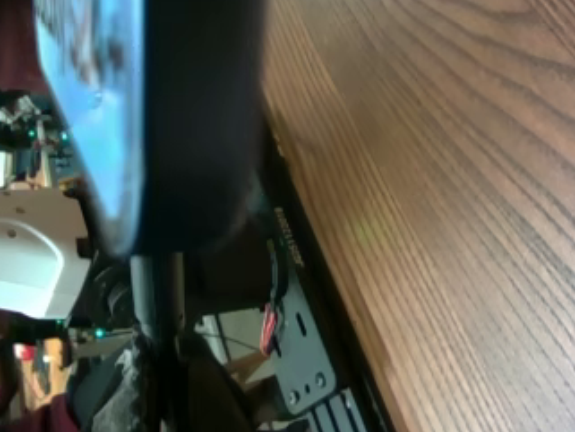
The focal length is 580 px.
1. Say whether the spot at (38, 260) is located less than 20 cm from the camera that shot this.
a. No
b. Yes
a.
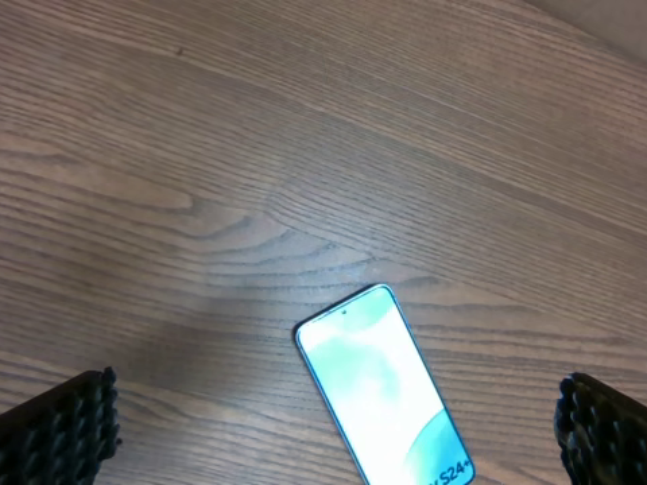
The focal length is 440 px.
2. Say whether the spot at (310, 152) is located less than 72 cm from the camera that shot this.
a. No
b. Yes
b.
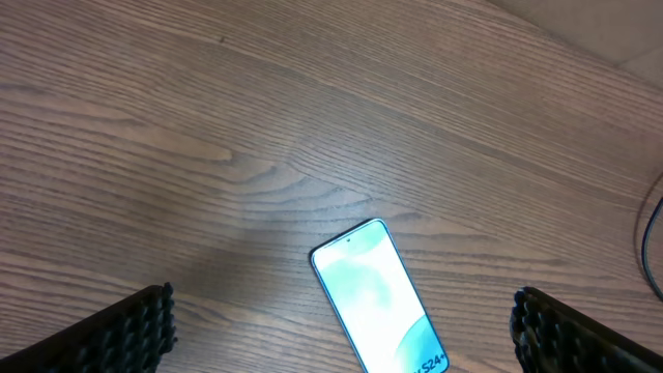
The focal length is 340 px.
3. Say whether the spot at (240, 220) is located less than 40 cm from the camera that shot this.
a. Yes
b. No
a.
